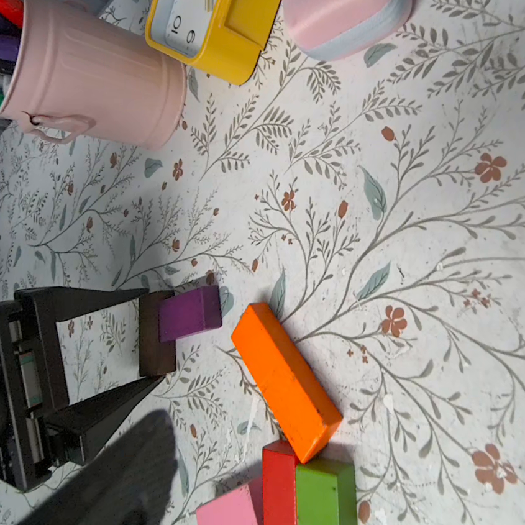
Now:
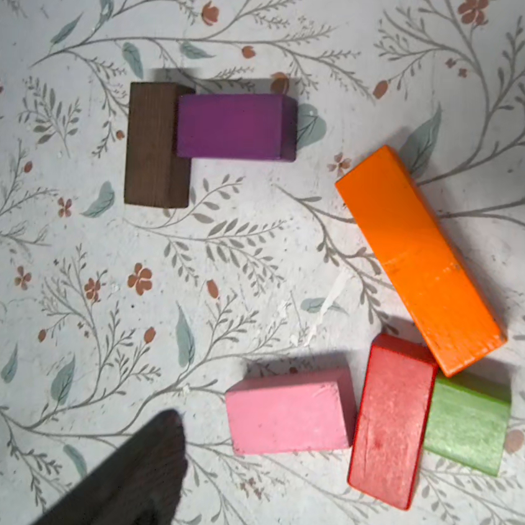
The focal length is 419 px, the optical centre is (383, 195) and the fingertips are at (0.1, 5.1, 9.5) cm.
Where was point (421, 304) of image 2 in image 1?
[281, 411]
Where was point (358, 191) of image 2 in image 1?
[241, 338]
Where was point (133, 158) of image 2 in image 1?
[142, 349]
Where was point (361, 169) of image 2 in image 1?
[240, 323]
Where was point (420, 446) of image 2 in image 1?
out of view
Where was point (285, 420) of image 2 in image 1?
[226, 524]
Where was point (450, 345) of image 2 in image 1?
[299, 439]
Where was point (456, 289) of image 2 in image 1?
[296, 395]
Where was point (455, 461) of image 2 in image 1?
out of view
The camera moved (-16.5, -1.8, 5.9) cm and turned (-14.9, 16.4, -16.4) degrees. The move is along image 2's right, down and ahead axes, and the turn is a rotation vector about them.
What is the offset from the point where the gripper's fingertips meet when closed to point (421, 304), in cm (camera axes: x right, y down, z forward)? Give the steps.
In image 1: (281, 411)
Lens distortion: small
With the camera's turn undone = (281, 411) rotated by (14.9, -16.4, 16.4) degrees = (111, 251)
Disparity in x = 111 - 421 = -310 px
Pixels from centre = 111 - 383 = -272 px
Depth = (focal length * move right - pixels from centre * move ahead) / disparity = (419 * (-16.5) - (-272) * 5.9) / (-310) = (-6913.5 - (-1604.8)) / (-310) = -5308.7 / (-310) = 17.1 cm
Right of the camera ≈ 1.5 cm
Down from the camera ≈ 4.1 cm
From the fingertips = (right, down, depth) - fingertips = (1.5, 4.1, 17.1) - (0.1, 5.1, 9.5) = (1.4, -1.0, 7.6) cm
Between the fingers? no
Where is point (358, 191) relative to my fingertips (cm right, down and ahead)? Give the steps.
In image 1: (241, 338)
Lens distortion: small
With the camera's turn undone = (241, 338) rotated by (14.9, -16.4, 16.4) degrees = (75, 169)
Disparity in x = 75 - 358 = -283 px
Pixels from centre = 75 - 383 = -308 px
Depth = (focal length * move right - pixels from centre * move ahead) / disparity = (419 * (-16.5) - (-308) * 5.9) / (-283) = (-6913.5 - (-1817.2)) / (-283) = -5096.3 / (-283) = 18.0 cm
Right of the camera = (x - centre x) * depth / focal length = (358 - 383) * 18.0 / 419 = -1.1 cm
Down from the camera = (y - centre y) * depth / focal length = (191 - 195) * 18.0 / 419 = -0.2 cm
From the fingertips = (right, down, depth) - fingertips = (-1.1, -0.2, 18.0) - (0.1, 5.1, 9.5) = (-1.2, -5.3, 8.5) cm
Between the fingers? no
